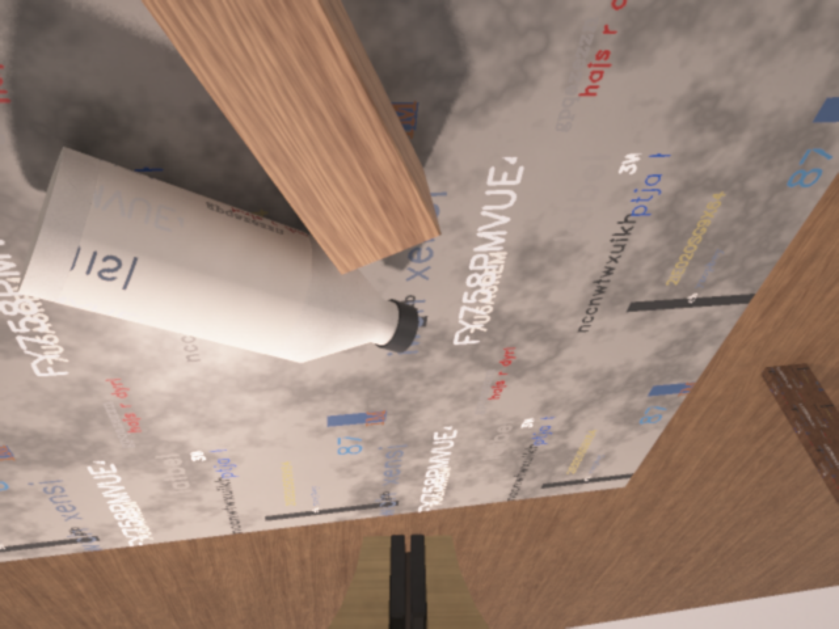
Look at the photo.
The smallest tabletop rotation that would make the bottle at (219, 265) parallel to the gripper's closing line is 34 degrees.
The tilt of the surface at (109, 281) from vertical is 76 degrees.
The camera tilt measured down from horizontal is 39 degrees.
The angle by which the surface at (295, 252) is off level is 82 degrees.
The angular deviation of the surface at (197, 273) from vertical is 51 degrees.
